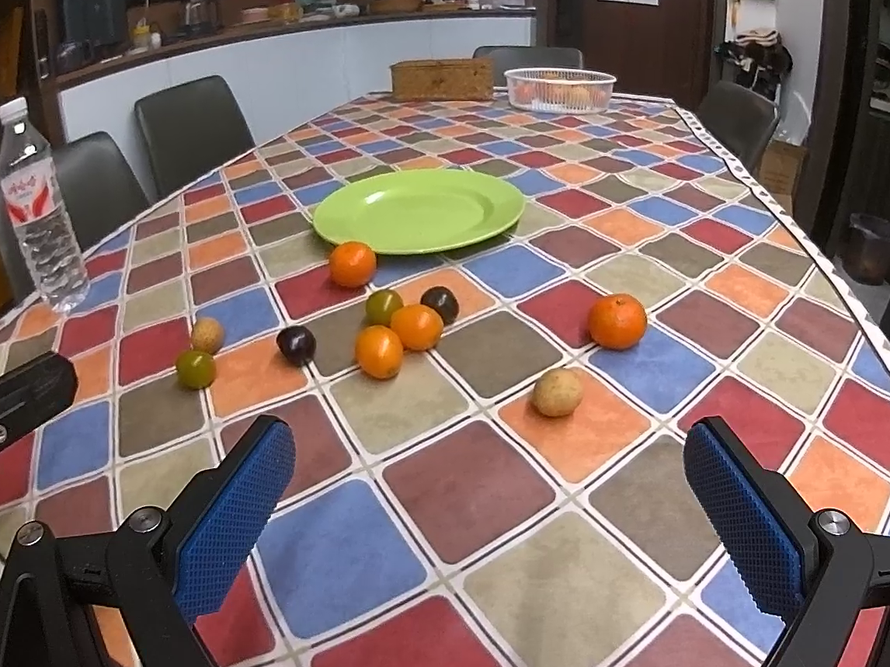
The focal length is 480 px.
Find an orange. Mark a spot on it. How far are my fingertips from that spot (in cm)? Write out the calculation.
Where the fingertips would meet: at (494, 408), depth ≈ 12.9 cm
Orange: at (618, 317), depth ≈ 31.0 cm
Ahead = object depth − fingertip depth = 31.0 − 12.9 = 18.1 cm
Right of the fingertips ≈ 8.4 cm
Down from the fingertips ≈ -0.9 cm
Total distance = √(ahead² + right² + down²) = √(18.1² + 8.4² + (-0.9)²) = 20.0 cm
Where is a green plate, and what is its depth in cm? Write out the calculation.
Location: (415, 209)
Edge pixels: (314, 211), (522, 211)
Size in the image = 522 − 314 = 208 px
Actual size ≈ 22.2 cm
Depth = focal length × actual size ÷ size in the image = 480 × 22.2 ÷ 208 = 51.2 cm
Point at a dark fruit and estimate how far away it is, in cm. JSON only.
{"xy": [294, 342], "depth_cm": 30.0}
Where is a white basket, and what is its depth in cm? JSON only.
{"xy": [540, 90], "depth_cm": 99.0}
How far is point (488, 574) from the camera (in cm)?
18.5
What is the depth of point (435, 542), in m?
0.20
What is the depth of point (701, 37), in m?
2.22
